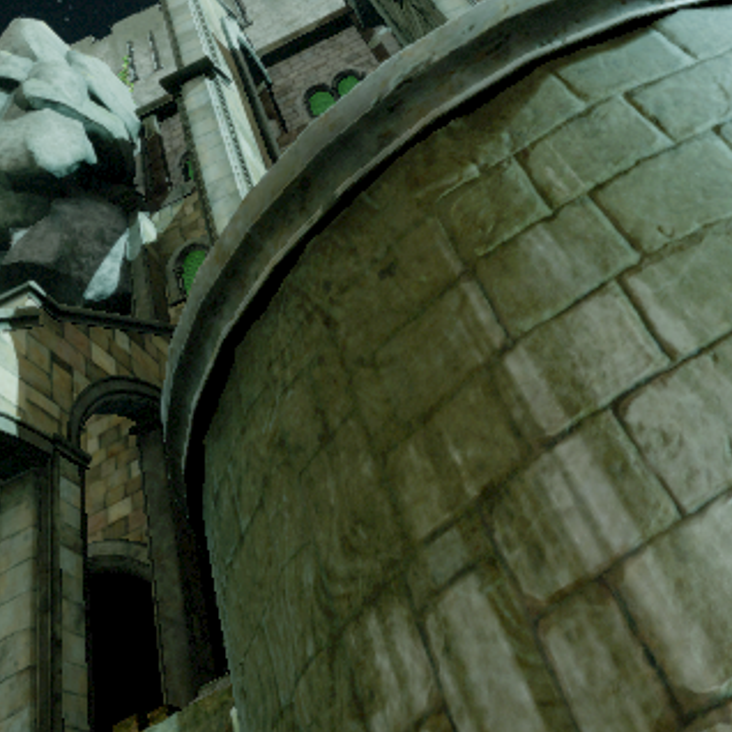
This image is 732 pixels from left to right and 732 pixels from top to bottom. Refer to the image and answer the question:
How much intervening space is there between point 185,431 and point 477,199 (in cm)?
225

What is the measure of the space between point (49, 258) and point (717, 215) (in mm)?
18170

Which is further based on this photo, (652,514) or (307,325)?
(307,325)

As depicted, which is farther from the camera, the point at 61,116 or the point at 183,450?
the point at 61,116

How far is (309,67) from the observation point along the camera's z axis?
76.6 feet

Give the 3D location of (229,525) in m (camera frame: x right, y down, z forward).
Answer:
(-0.59, 0.71, 3.55)

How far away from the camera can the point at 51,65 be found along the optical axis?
21.5 meters

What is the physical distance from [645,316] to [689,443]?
0.44m

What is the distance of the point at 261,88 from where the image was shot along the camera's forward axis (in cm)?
2292

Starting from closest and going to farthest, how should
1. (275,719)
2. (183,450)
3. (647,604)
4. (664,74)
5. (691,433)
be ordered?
(647,604)
(691,433)
(664,74)
(275,719)
(183,450)

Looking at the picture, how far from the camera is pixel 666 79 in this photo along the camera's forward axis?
2650mm

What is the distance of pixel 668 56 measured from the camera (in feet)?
8.97

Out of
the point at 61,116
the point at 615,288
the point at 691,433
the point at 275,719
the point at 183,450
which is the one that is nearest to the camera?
the point at 691,433

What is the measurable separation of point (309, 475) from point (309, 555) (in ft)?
0.97

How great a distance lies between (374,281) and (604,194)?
0.96 meters

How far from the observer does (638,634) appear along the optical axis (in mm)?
1773

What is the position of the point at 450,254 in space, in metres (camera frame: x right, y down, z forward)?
(0.32, -0.42, 2.70)

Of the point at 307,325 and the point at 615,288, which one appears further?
the point at 307,325

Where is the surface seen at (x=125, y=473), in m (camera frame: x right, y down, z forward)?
(-4.72, 2.10, 16.09)

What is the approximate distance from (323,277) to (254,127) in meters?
12.1

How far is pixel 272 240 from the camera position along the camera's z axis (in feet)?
11.4

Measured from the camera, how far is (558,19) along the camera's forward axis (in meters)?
3.03

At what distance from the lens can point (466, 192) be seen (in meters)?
2.78
